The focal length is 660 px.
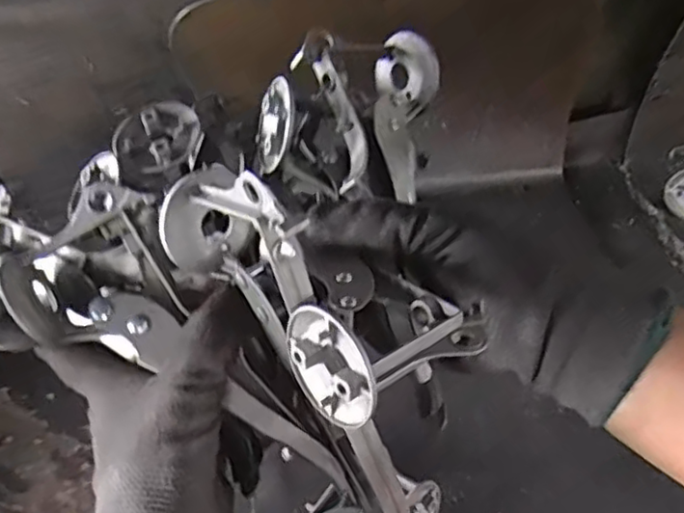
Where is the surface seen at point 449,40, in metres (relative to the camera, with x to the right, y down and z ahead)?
(0.069, -0.139, 0.422)

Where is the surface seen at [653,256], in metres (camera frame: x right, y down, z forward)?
(0.237, 0.000, 0.497)

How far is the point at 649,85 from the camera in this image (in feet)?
1.628

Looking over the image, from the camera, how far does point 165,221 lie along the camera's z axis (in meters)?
0.269

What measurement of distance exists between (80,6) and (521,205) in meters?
0.583

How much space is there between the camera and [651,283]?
483mm

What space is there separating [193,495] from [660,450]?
0.619ft

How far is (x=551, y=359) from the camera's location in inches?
10.89

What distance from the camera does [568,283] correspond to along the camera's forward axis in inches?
10.65

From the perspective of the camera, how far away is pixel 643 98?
0.509 meters

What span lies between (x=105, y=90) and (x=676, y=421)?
24.08 inches

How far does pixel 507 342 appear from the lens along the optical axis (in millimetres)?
282

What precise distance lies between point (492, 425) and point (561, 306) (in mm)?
174

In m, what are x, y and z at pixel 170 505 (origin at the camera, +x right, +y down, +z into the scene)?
(-0.064, 0.093, 0.248)

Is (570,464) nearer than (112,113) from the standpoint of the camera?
Yes

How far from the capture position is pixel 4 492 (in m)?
0.434

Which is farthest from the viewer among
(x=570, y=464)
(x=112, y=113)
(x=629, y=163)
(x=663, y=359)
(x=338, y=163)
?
(x=112, y=113)

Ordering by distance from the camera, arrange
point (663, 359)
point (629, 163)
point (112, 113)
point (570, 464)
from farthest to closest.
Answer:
1. point (112, 113)
2. point (629, 163)
3. point (570, 464)
4. point (663, 359)

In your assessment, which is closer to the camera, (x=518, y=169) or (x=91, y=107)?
(x=518, y=169)

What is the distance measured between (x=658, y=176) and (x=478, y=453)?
0.954ft

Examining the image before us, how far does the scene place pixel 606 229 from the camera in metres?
0.519

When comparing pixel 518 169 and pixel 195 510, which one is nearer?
pixel 195 510

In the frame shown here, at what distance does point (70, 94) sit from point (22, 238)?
16.79 inches
